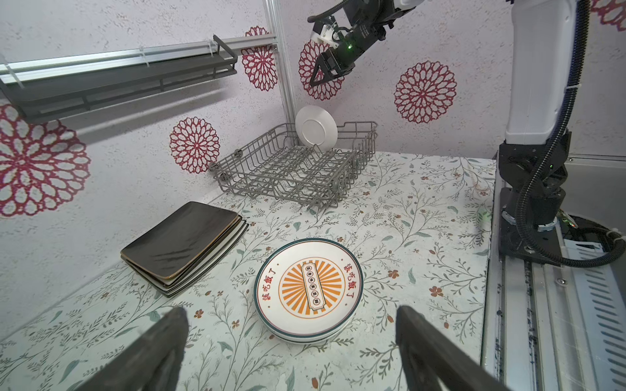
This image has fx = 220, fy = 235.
Q1. Lateral shift needed to align the end effector with the round printed plate at (309, 279)? (in centimeters) A rough figure will do.
A1. 3 cm to the right

Q2. how far in front of the tool tip is the round printed plate at (309, 279), along the approach
(in centimeters) A rough figure will do.
A2. roughly 22 cm

